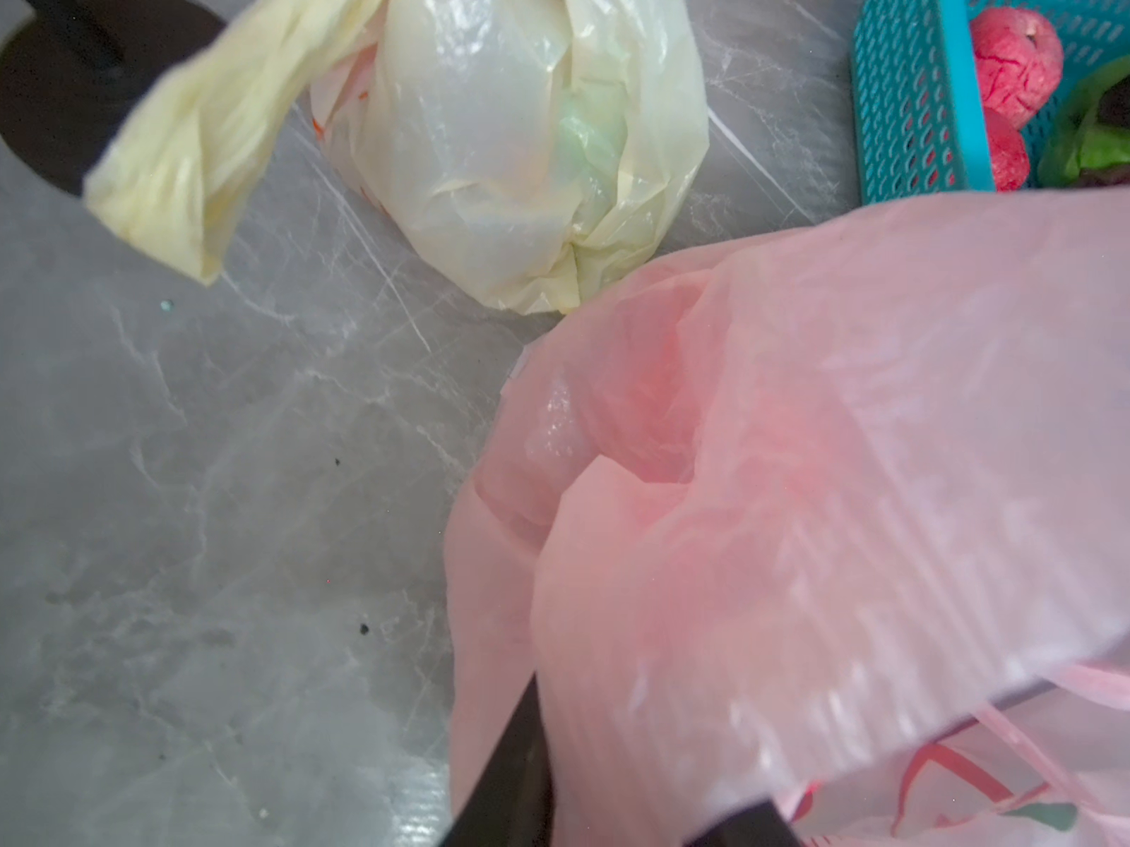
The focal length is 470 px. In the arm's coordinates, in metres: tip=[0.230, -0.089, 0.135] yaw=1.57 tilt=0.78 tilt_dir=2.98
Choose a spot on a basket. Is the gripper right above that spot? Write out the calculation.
Basket: pixel (916, 89)
Going straight down, the gripper lands at: (580, 624)
Error right in the image ≈ 0.159 m
Error up in the image ≈ 0.238 m
Image right, in the arm's axes = (cos(yaw), sin(yaw)) = (cos(1.57), sin(1.57)) = (0.001, 1.000)
Image up, in the arm's axes = (-sin(yaw), cos(yaw)) = (-1.000, 0.001)
Move = error right × image right + error up × image up = 0.159 × (0.001, 1.000) + 0.238 × (-1.000, 0.001) = (-0.238, 0.159) m
Target = tip + move = (0.230, -0.089) + (-0.238, 0.159) = (-0.008, 0.070) m
Length of the move = √((-0.238)² + 0.159²) = 0.286 m
Lined up (within 0.02 m)? 0.286 ≥ 0.02, so no
